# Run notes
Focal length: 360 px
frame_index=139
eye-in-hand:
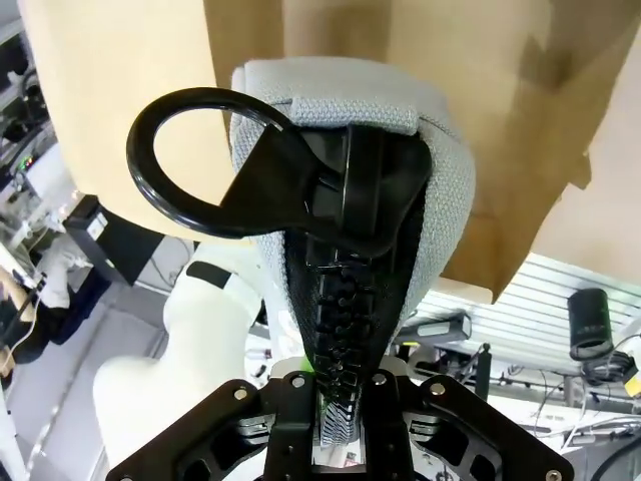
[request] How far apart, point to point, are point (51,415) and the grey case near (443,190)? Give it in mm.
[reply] 3980mm
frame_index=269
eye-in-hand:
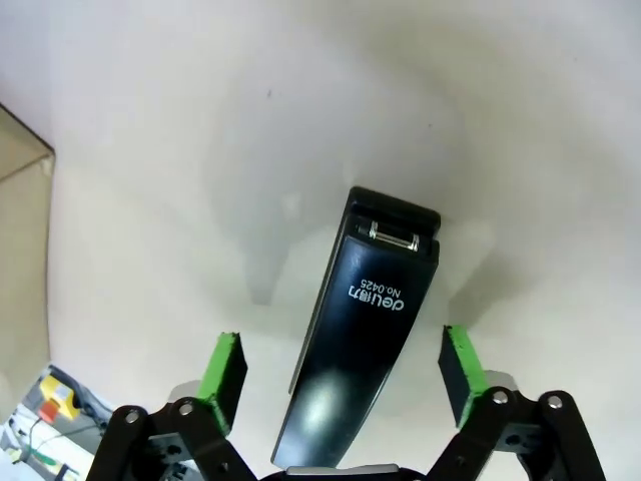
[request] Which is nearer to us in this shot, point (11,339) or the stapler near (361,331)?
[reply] the stapler near (361,331)
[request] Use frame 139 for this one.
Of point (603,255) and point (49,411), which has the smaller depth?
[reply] point (603,255)
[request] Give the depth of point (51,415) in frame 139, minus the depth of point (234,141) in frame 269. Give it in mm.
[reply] 2459mm
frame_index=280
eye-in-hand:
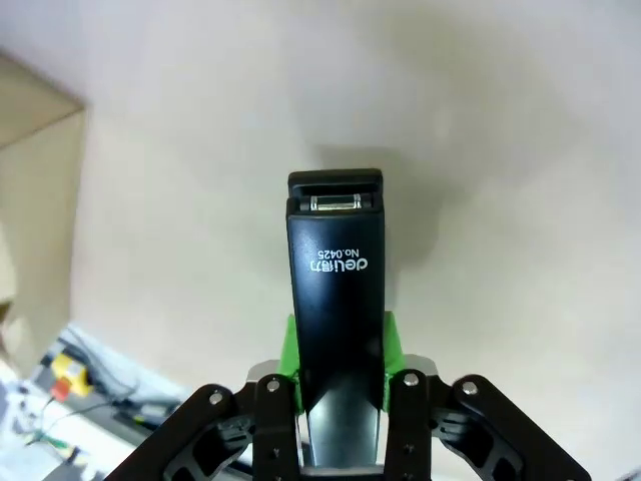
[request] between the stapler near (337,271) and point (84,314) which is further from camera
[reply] point (84,314)
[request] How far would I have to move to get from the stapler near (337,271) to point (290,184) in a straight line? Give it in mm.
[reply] 29mm
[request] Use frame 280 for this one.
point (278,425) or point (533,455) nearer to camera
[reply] point (533,455)
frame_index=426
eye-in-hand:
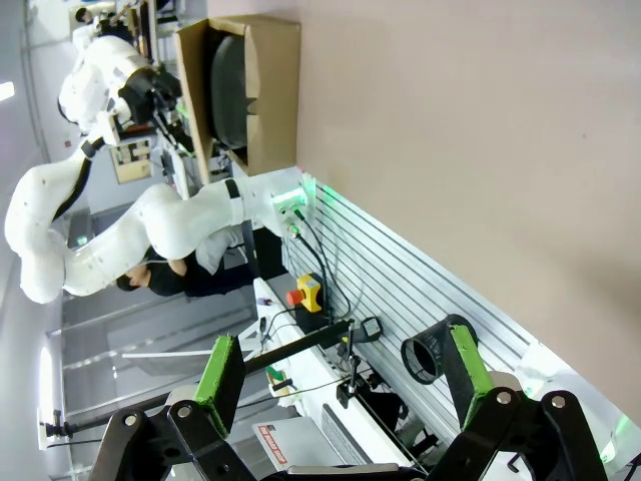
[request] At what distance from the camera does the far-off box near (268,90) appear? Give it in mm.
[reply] 492mm
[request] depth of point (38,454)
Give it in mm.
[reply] 2026mm
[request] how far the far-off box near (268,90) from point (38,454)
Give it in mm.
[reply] 3388mm
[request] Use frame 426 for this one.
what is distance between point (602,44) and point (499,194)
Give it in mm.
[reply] 156mm
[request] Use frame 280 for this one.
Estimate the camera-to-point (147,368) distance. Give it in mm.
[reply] 297mm
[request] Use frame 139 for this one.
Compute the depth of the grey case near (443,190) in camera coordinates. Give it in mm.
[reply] 99mm
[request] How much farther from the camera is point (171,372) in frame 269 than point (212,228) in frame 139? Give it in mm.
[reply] 128mm
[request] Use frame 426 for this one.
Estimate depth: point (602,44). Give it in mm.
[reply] 159mm
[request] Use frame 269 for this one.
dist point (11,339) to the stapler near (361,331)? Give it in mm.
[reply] 222mm
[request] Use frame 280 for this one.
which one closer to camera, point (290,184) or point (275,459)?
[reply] point (275,459)
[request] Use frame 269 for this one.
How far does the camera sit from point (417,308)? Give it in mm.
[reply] 102mm
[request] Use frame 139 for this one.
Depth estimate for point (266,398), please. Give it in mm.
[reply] 112mm
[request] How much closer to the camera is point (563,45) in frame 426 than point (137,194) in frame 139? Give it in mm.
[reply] 67mm
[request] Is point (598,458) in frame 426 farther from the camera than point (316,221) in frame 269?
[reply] no
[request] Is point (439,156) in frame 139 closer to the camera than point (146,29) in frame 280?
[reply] yes
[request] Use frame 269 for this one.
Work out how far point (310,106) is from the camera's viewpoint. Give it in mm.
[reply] 111mm
